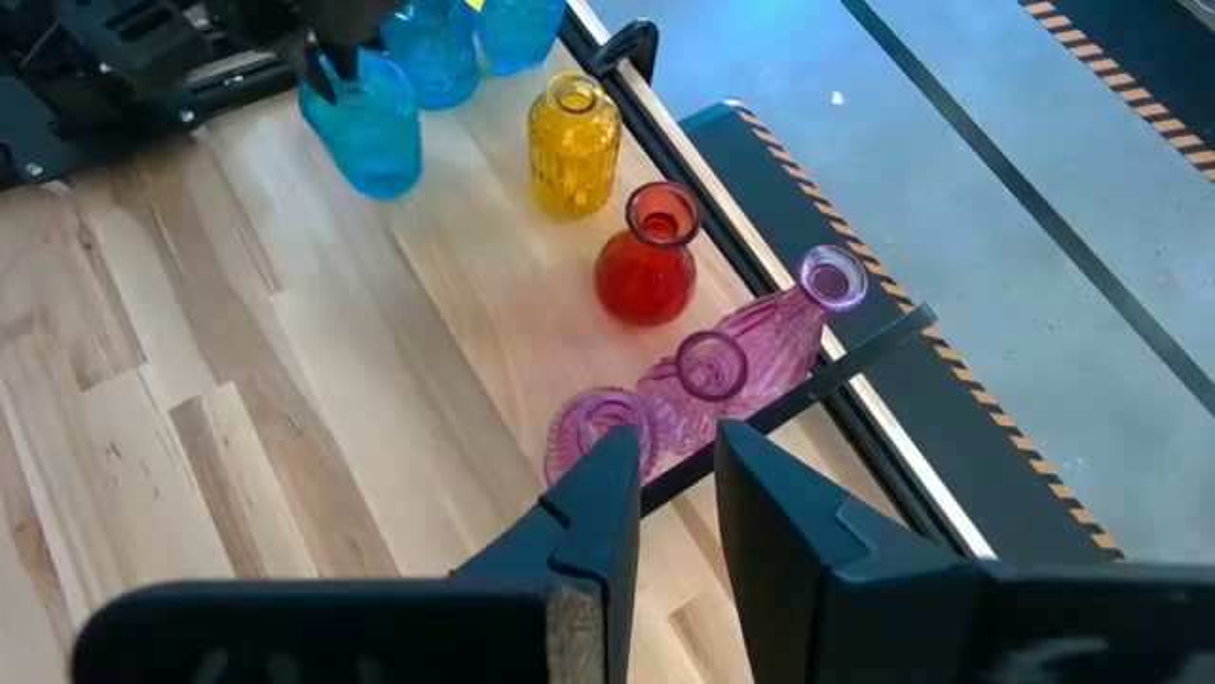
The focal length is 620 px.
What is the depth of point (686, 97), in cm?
166.7
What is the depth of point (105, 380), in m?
0.419
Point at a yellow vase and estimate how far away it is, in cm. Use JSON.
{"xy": [576, 114], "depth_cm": 37.6}
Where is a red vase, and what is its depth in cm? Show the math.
Location: (642, 265)
Edge pixels: (603, 252), (692, 256)
Span in pixels = sqrt((692 - 603)**2 + (256 - 252)**2) = 89 px
Physical span ~ 5.7 cm
Depth = focal length * physical span / span in pixels = 620 * 5.7 / 89 = 39.7 cm
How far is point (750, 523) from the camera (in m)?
0.083
